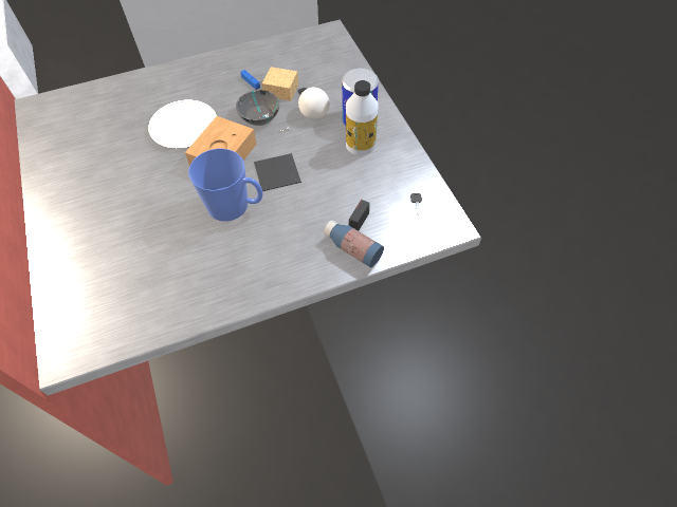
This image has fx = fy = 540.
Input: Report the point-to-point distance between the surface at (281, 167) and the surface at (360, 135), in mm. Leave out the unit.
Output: 172
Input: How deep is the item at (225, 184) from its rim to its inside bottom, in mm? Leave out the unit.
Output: 97
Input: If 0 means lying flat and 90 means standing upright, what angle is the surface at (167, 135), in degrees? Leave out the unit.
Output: 2
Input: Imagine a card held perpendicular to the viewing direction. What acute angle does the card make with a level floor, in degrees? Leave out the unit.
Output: 33
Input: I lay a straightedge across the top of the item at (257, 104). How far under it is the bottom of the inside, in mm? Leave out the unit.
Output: 29
